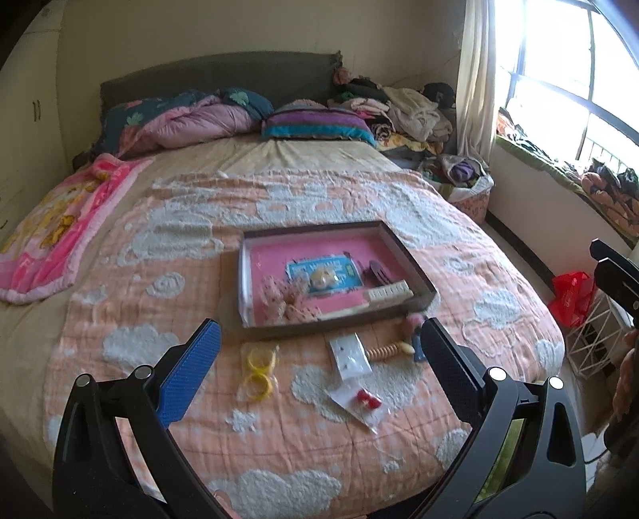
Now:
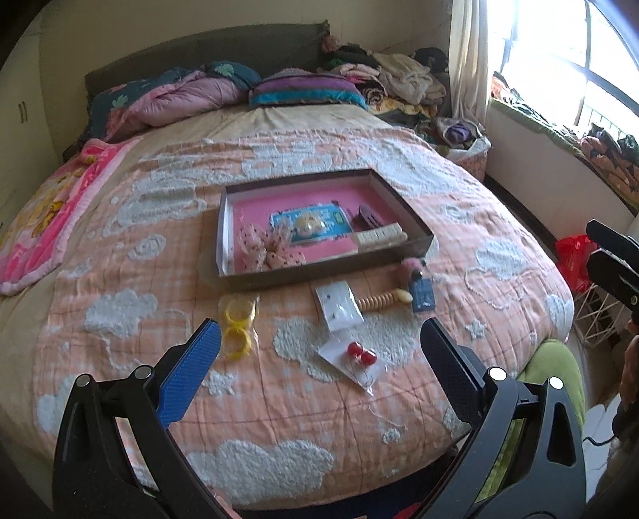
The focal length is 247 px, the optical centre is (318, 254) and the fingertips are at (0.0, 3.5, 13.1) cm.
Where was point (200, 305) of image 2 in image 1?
[222, 349]
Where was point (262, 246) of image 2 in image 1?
[281, 298]
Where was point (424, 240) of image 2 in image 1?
[428, 296]
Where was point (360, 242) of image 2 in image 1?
[371, 298]
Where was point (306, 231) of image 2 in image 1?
[321, 284]
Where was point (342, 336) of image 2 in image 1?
[352, 383]
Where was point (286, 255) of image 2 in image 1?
[304, 309]
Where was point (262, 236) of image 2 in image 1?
[281, 288]
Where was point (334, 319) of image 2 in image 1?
[346, 370]
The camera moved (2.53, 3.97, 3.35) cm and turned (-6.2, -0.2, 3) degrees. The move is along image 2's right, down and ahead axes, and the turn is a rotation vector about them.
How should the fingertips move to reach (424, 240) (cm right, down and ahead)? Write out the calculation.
In image 1: (428, 296)
Lens distortion: too large to triangulate
Depth: about 33.3 cm
Right of the camera: about 15.3 cm
Down from the camera: about -2.1 cm
Offset = (right, down, depth) - fingertips = (15.3, -2.1, 33.3) - (0.0, 3.5, 13.1) = (15.3, -5.6, 20.2) cm
Is that point where the fingertips would close? no
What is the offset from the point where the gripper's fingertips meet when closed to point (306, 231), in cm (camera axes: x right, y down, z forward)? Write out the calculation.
In image 1: (321, 284)
Lens distortion: small
With the camera's turn undone = (321, 284) rotated by (6.2, 0.2, -3) degrees = (323, 257)
Shift in y = 257 - 231 = 26 px
Pixels from centre = 257 - 254 = 3 px
Depth = (focal length * move down - pixels from centre * move ahead) / shift = (247 * 3.97 - 3 * 3.35) / 26 = (980.59 - 10.05) / 26 = 970.54 / 26 = 37.3 cm
Right of the camera = (x - centre x) * depth / focal length = (306 - 318) * 37.3 / 247 = -1.8 cm
Down from the camera = (y - centre y) * depth / focal length = (231 - 254) * 37.3 / 247 = -3.5 cm
Offset = (right, down, depth) - fingertips = (-1.8, -3.5, 37.3) - (0.0, 3.5, 13.1) = (-1.8, -7.0, 24.2) cm
Is that point where the fingertips would close? no
